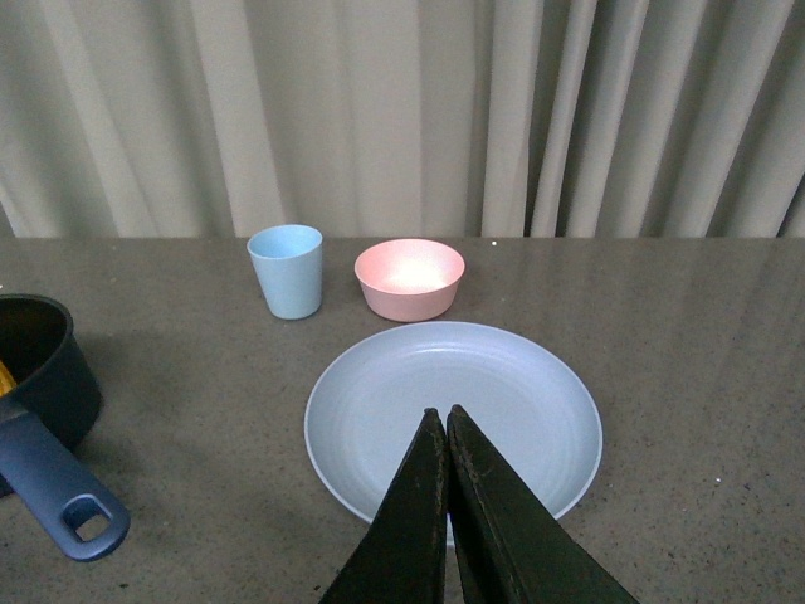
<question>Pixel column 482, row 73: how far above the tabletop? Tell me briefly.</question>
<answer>Its height is 8.3 inches.</answer>
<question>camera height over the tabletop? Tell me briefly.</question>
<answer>The camera is at 12.1 inches.</answer>
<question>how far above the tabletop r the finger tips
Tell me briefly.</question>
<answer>The tips are 9.2 inches up.</answer>
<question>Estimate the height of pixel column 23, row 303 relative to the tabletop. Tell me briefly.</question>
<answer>It's 3.0 inches up.</answer>
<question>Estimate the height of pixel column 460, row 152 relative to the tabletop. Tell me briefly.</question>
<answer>It's 4.5 inches up.</answer>
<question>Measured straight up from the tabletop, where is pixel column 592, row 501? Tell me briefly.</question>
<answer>Its height is 0.0 inches.</answer>
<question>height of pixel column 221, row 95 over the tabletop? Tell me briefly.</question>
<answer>It's 7.7 inches up.</answer>
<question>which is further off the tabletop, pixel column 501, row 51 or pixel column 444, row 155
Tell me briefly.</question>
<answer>Pixel column 501, row 51 is higher.</answer>
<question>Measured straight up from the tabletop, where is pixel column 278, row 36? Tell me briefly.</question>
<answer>Its height is 10.1 inches.</answer>
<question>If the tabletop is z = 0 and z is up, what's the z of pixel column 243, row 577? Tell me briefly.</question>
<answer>It's 0.0 inches up.</answer>
